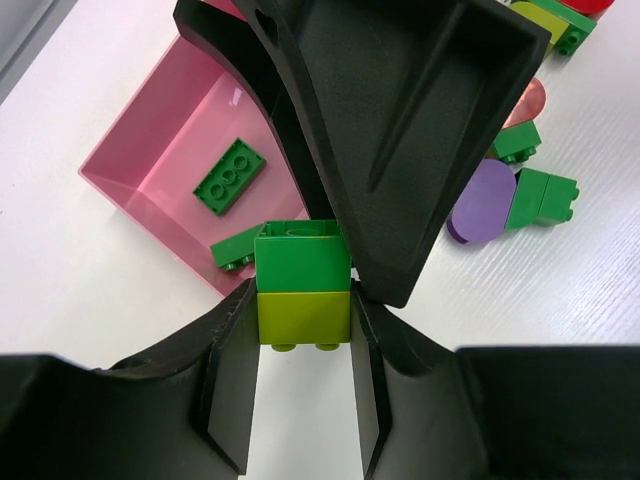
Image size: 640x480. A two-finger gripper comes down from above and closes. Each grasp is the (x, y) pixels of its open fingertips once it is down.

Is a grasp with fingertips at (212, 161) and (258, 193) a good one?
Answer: Yes

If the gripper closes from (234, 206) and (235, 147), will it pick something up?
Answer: No

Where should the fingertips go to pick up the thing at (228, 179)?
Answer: [[212, 161], [254, 198]]

